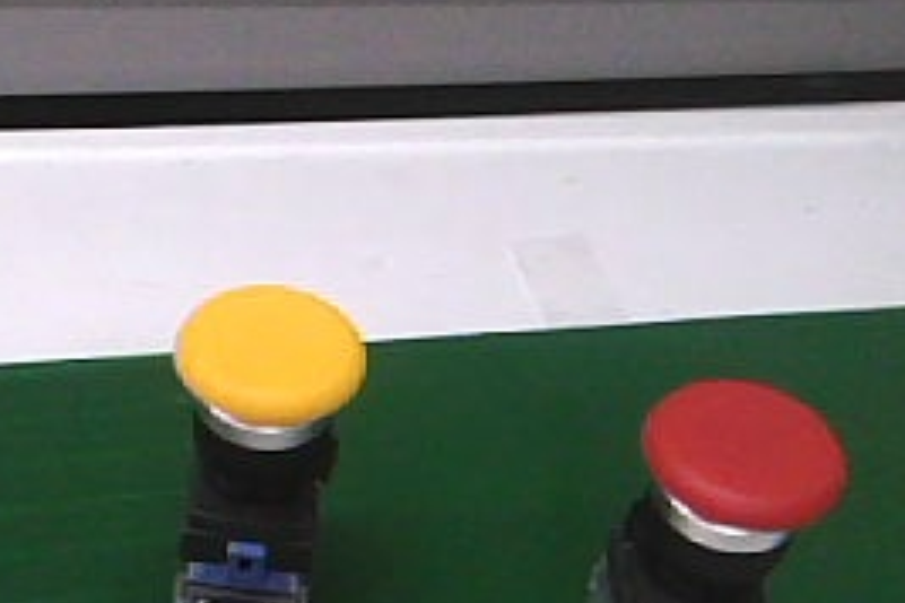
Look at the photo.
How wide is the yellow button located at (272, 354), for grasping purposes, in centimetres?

~3.7 centimetres

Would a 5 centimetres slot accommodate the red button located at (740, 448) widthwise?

yep

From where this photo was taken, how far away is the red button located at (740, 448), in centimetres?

~31.7 centimetres

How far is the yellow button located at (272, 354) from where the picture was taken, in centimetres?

~32.5 centimetres

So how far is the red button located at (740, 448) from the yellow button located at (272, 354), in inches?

~3.6 inches

